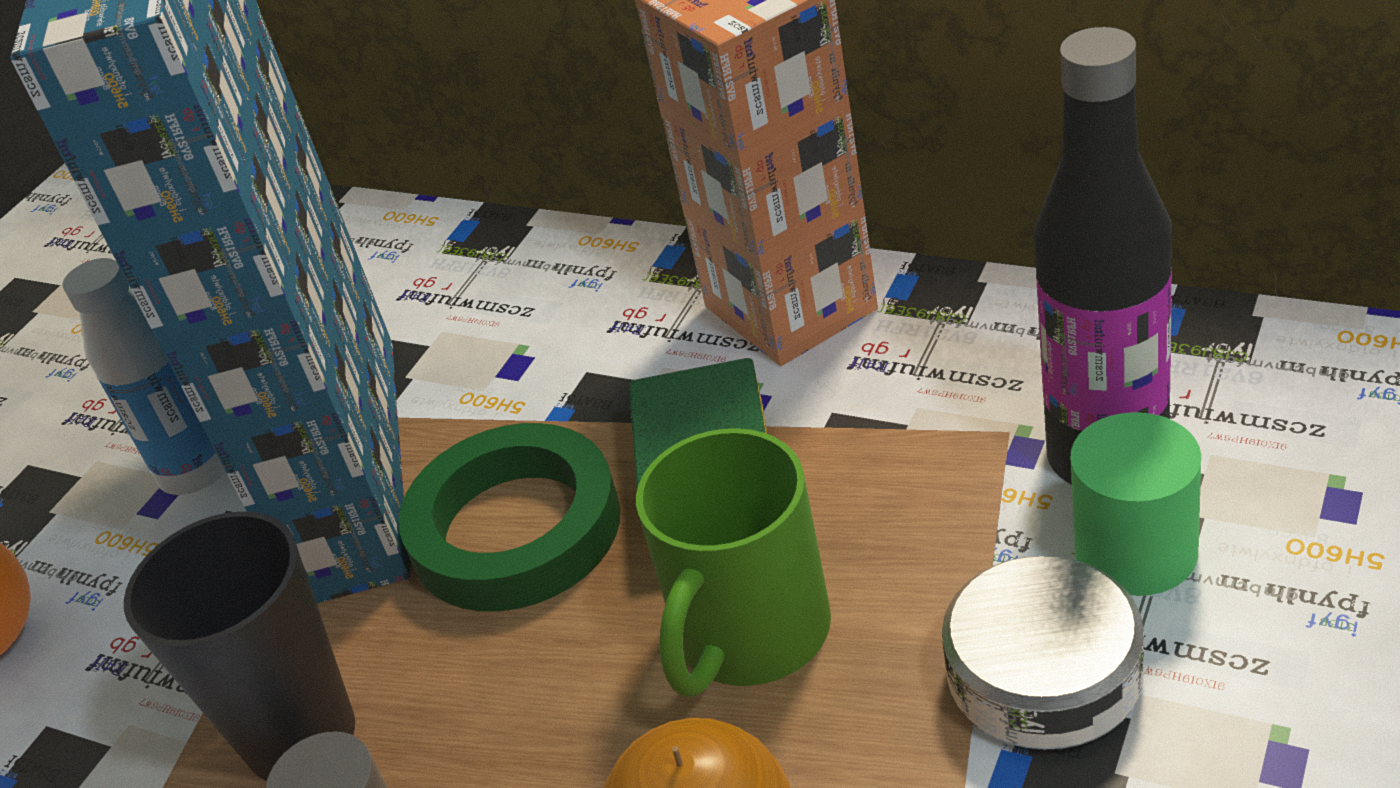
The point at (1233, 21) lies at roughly 0.952 m from the camera.
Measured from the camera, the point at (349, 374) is 0.820 m away.
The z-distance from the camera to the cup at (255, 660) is 0.688 m.
